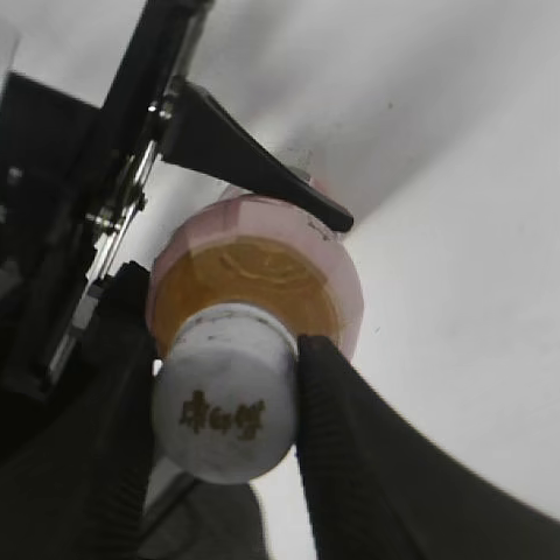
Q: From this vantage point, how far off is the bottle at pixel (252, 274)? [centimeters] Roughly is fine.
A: Close to 13cm.
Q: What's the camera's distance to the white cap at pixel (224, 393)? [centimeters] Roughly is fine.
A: Maybe 10cm.
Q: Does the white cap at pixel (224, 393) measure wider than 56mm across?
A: No.
